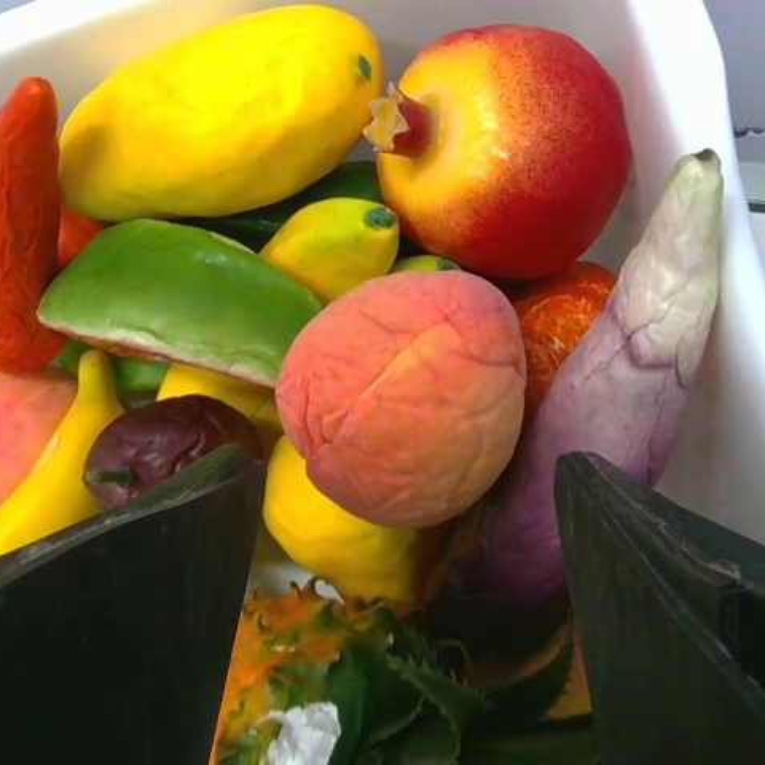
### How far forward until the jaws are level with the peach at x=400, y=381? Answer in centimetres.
1.6 centimetres.

